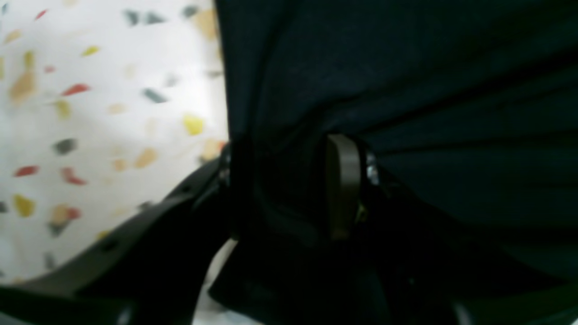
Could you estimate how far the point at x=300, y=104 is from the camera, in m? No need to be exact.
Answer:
0.11 metres
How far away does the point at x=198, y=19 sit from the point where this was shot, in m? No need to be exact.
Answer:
0.12 metres
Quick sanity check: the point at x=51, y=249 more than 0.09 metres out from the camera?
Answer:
yes
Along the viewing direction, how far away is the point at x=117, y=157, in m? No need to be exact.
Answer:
0.13 metres
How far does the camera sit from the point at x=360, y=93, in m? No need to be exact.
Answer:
0.11 metres
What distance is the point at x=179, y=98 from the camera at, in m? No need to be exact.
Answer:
0.12 metres
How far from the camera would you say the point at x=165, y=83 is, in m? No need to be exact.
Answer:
0.12 metres
